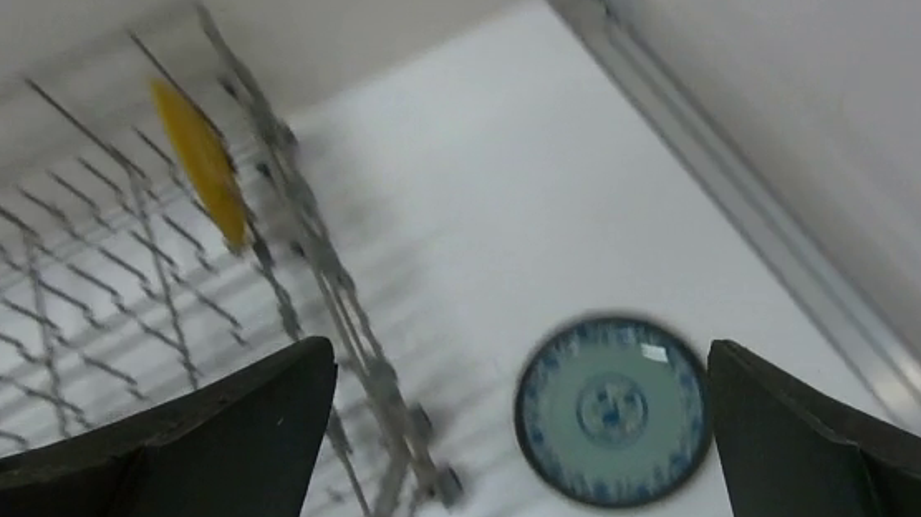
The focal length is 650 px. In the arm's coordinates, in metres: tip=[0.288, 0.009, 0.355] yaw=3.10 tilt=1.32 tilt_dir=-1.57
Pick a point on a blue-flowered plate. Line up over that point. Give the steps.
Blue-flowered plate: at (612, 408)
Spot straight below the gripper: (620, 510)
Error right in the image ≈ -0.003 m
Error up in the image ≈ 0.072 m
Image right, in the arm's axes = (cos(yaw), sin(yaw)) = (cos(3.10), sin(3.10)) = (-0.999, 0.042)
Image up, in the arm's axes = (-sin(yaw), cos(yaw)) = (-0.042, -0.999)
Move = error right × image right + error up × image up = -0.003 × (-0.999, 0.042) + 0.072 × (-0.042, -0.999) = (0.000, -0.072) m
New position = tip + move = (0.288, 0.009) + (0.000, -0.072) = (0.288, -0.063) m
Length of the move = √(0.000² + (-0.072)²) = 0.072 m
Lined up before moving (within 0.02 m)? 0.072 ≥ 0.02, so no
